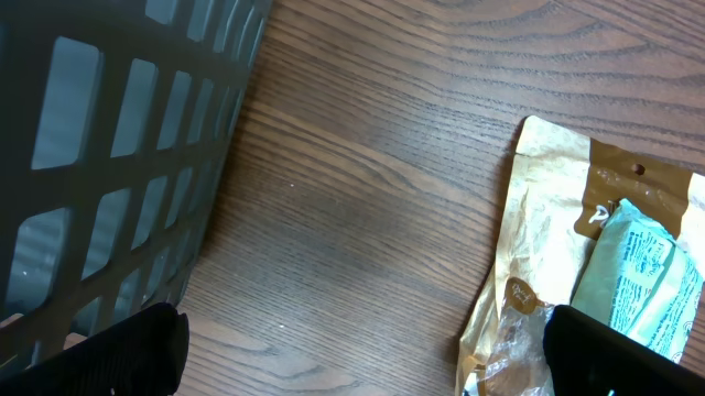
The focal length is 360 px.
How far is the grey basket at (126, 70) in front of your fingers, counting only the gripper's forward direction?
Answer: That'd be 3.6 cm.
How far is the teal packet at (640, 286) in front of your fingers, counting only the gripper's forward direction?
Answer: That'd be 8.2 cm.
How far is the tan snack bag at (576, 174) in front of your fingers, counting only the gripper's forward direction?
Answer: That'd be 12.9 cm.
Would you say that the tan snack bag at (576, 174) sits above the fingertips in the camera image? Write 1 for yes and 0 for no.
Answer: 1.
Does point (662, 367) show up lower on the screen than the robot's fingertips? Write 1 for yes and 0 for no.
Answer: 1.
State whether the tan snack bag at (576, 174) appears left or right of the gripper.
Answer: Looks like right.
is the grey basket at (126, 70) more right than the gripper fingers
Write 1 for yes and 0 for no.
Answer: 0
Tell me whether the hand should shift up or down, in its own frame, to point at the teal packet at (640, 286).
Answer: Move down.
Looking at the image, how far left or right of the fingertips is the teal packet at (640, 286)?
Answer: Approximately 15.7 cm right.
